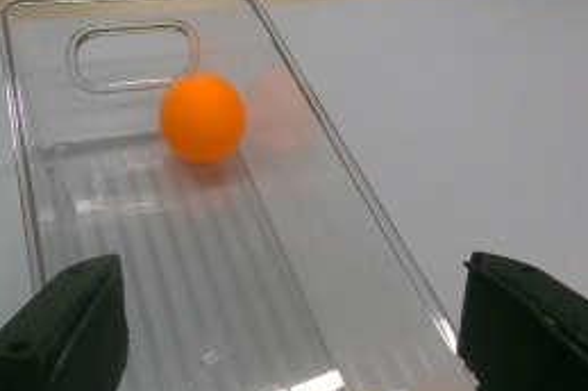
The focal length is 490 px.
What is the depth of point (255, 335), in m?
0.200
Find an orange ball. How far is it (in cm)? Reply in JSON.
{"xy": [203, 107], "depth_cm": 21.5}
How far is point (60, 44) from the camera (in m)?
0.278
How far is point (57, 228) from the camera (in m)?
0.214
